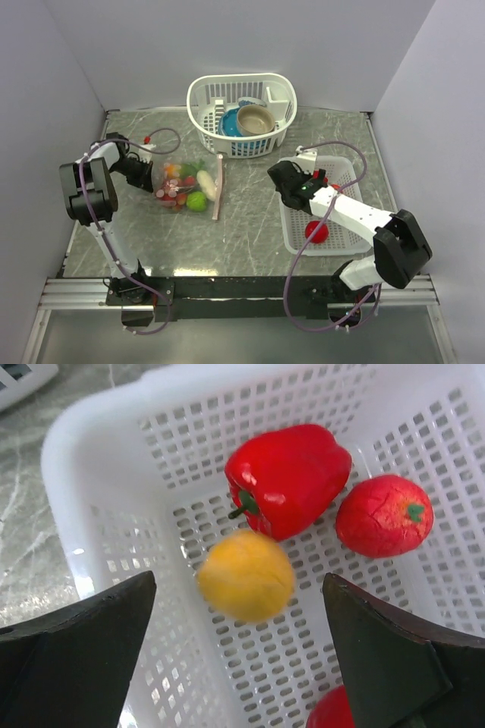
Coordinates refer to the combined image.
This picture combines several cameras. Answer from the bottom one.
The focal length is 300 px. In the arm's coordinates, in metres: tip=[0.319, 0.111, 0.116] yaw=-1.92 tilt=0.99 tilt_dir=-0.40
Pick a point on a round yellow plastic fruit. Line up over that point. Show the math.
Round yellow plastic fruit: at (250, 561)
Where the gripper would land: (235, 580)
Offset right in the picture ≈ 0.009 m
Offset up in the picture ≈ 0.012 m
Picture right, in the arm's axes = (cos(yaw), sin(yaw)) = (cos(-1.92), sin(-1.92)) = (-0.342, -0.940)
Picture up, in the arm's axes = (-sin(yaw), cos(yaw)) = (0.940, -0.342)
Move = offset right * picture right + offset up * picture up = 0.009 * (-0.342, -0.940) + 0.012 * (0.940, -0.342) = (0.008, -0.013) m
New position = tip + move = (0.319, 0.111) + (0.008, -0.013) = (0.327, 0.098) m
Distance to move = sqrt(0.008^2 + (-0.013)^2) = 0.015 m
Lined up already (within 0.02 m)? 0.015 < 0.02, so yes
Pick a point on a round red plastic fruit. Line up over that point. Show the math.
Round red plastic fruit: at (384, 515)
Where the gripper would land: (235, 580)
Offset right in the picture ≈ 0.103 m
Offset up in the picture ≈ 0.045 m
Picture right, in the arm's axes = (cos(yaw), sin(yaw)) = (cos(-1.92), sin(-1.92)) = (-0.342, -0.940)
Picture up, in the arm's axes = (-sin(yaw), cos(yaw)) = (0.940, -0.342)
Move = offset right * picture right + offset up * picture up = 0.103 * (-0.342, -0.940) + 0.045 * (0.940, -0.342) = (0.007, -0.112) m
New position = tip + move = (0.319, 0.111) + (0.007, -0.112) = (0.326, -0.001) m
Distance to move = sqrt(0.007^2 + (-0.112)^2) = 0.112 m
Lined up already (within 0.02 m)? 0.112 >= 0.02, so no
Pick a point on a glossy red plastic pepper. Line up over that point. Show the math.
Glossy red plastic pepper: at (288, 477)
Where the gripper would land: (235, 580)
Offset right in the picture ≈ 0.033 m
Offset up in the picture ≈ 0.065 m
Picture right, in the arm's axes = (cos(yaw), sin(yaw)) = (cos(-1.92), sin(-1.92)) = (-0.342, -0.940)
Picture up, in the arm's axes = (-sin(yaw), cos(yaw)) = (0.940, -0.342)
Move = offset right * picture right + offset up * picture up = 0.033 * (-0.342, -0.940) + 0.065 * (0.940, -0.342) = (0.050, -0.053) m
New position = tip + move = (0.319, 0.111) + (0.050, -0.053) = (0.369, 0.058) m
Distance to move = sqrt(0.050^2 + (-0.053)^2) = 0.073 m
Lined up already (within 0.02 m)? 0.073 >= 0.02, so no
